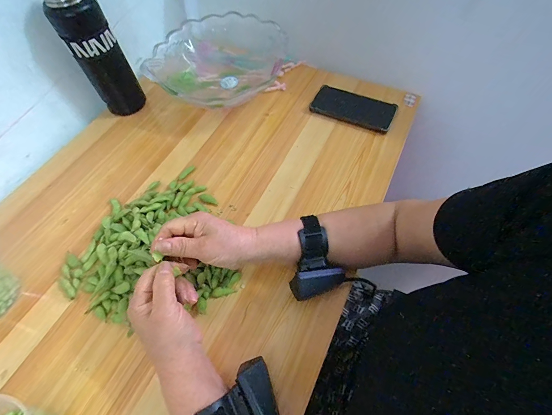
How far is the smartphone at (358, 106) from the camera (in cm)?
56.1
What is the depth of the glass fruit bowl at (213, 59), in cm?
60.4
